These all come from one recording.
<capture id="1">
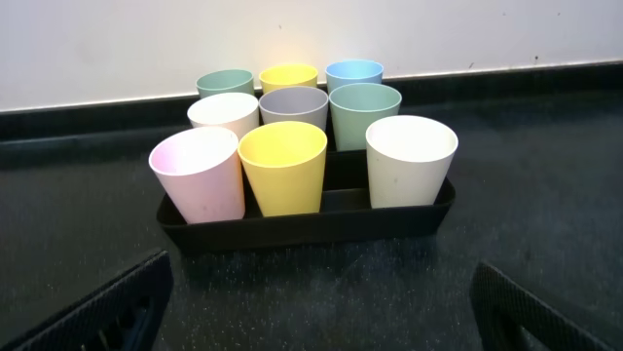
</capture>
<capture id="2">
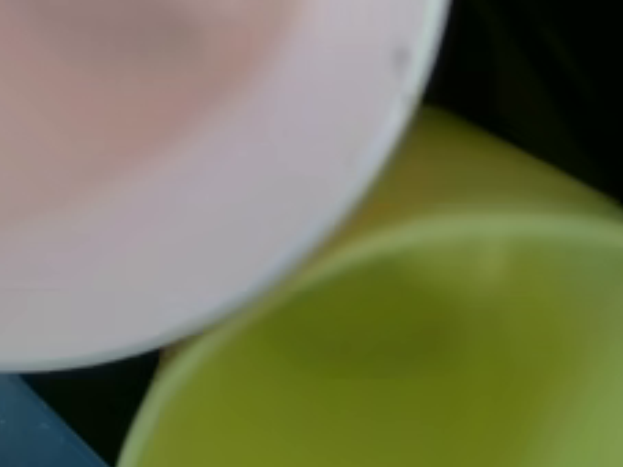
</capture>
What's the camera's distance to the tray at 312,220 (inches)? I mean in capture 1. About 10.5 in.
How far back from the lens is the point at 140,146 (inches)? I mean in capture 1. About 18.3 in from the camera.
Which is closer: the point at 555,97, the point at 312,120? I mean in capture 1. The point at 312,120 is closer to the camera.
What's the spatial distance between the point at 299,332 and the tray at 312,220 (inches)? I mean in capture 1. Roughly 3.4 in.
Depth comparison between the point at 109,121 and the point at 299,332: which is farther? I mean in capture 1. The more distant is the point at 109,121.
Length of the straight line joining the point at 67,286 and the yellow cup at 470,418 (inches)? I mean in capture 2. I get 3.6 in.
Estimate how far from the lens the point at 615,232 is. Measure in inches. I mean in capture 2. That's 3.3 in.
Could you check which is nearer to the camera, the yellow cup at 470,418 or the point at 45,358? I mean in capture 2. The point at 45,358.
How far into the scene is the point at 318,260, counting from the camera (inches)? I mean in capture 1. Its depth is about 10.8 in.
